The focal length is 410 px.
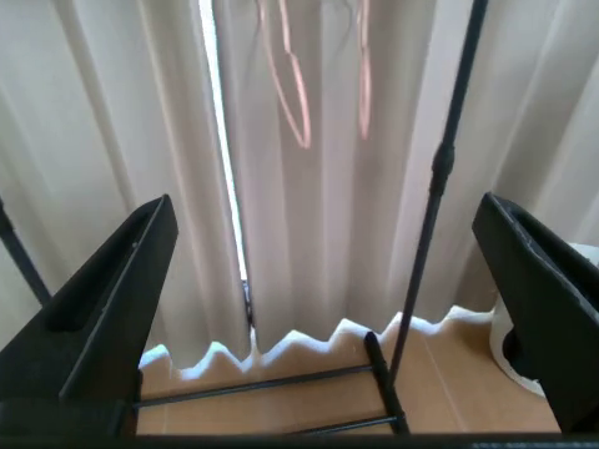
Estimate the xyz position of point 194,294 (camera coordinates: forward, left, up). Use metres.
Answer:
(1.173, 0.304, -0.201)

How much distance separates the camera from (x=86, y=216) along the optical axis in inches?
36.92

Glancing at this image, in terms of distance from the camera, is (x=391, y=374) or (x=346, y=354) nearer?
(x=391, y=374)

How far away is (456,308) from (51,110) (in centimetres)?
134.4

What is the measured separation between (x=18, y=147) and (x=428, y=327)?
1.300m

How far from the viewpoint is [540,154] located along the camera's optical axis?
1.012m

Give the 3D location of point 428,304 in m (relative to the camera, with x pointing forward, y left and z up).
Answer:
(1.372, -0.428, -0.268)

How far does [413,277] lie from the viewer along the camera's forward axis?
90.8 centimetres

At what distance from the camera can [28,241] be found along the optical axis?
99.3 centimetres

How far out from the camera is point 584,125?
956mm

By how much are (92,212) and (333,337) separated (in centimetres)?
86.7

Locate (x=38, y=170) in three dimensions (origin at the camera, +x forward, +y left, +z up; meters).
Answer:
(0.827, 0.532, 0.111)

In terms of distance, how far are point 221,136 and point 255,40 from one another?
0.637ft

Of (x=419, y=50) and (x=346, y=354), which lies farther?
(x=346, y=354)

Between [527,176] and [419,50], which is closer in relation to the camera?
[419,50]

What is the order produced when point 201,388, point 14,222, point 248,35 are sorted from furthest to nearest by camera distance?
point 201,388
point 14,222
point 248,35

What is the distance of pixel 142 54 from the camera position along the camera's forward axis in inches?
28.80

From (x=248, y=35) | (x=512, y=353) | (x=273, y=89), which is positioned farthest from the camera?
(x=512, y=353)

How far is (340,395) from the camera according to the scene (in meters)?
1.256

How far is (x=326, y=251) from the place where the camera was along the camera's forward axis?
1078mm

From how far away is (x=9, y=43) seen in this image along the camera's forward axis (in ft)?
2.228

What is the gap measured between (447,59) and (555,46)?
9.28 inches

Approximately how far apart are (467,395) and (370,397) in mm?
298
